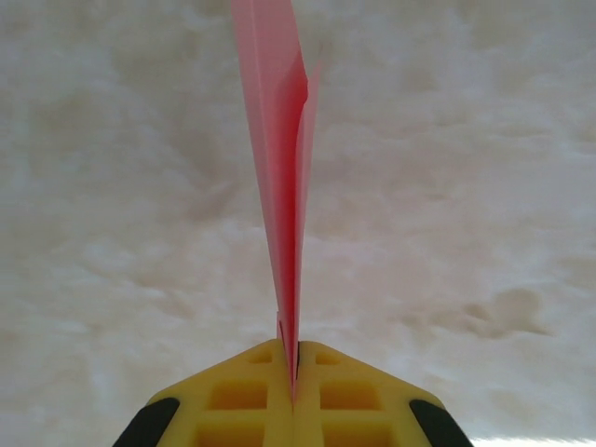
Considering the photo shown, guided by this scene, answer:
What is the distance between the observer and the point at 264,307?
0.776 feet

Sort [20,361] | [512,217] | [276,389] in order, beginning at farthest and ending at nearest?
[20,361] → [512,217] → [276,389]

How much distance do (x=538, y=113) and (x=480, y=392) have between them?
0.540 ft

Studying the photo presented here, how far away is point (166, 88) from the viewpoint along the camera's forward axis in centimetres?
25.8

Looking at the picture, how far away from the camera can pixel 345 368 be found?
0.076m

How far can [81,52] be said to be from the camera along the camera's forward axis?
0.898 feet

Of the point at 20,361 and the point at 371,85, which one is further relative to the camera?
the point at 20,361

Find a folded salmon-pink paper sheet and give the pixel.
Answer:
(279, 140)

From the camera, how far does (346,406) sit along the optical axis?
73mm

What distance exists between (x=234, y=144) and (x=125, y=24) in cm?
12.8

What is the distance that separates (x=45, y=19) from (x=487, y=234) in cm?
35.5

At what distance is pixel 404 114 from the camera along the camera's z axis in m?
0.224

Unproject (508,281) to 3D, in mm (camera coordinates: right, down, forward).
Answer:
(125, 32, 209)

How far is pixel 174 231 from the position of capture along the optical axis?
25.1cm

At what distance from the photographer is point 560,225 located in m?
0.205

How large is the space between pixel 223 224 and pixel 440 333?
151 millimetres

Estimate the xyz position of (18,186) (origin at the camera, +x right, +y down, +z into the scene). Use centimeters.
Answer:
(-21.1, -3.1, 28.0)

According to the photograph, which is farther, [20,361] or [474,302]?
[20,361]
